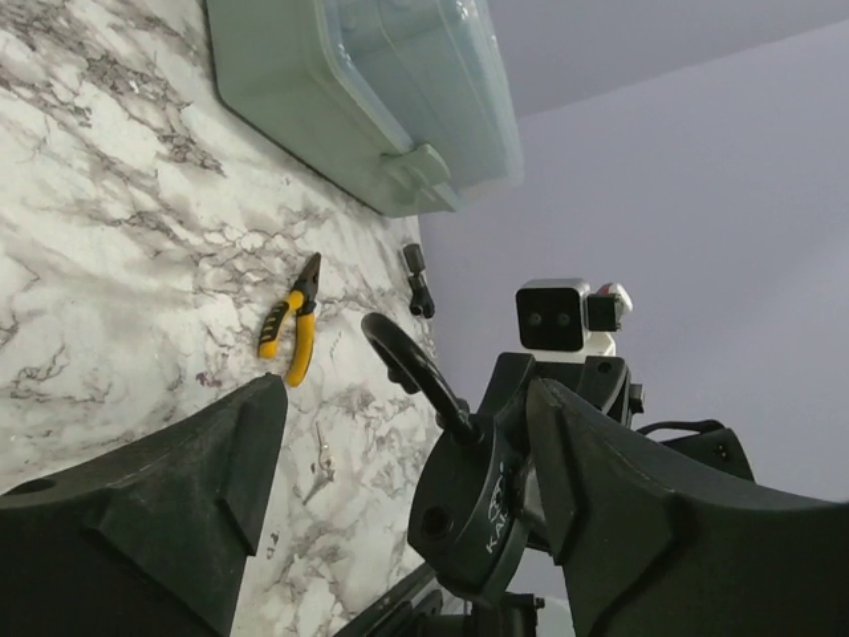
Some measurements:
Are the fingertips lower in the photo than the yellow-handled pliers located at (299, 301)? Yes.
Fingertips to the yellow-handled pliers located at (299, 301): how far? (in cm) 33.4 cm.
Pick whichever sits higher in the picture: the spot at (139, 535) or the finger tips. The finger tips.
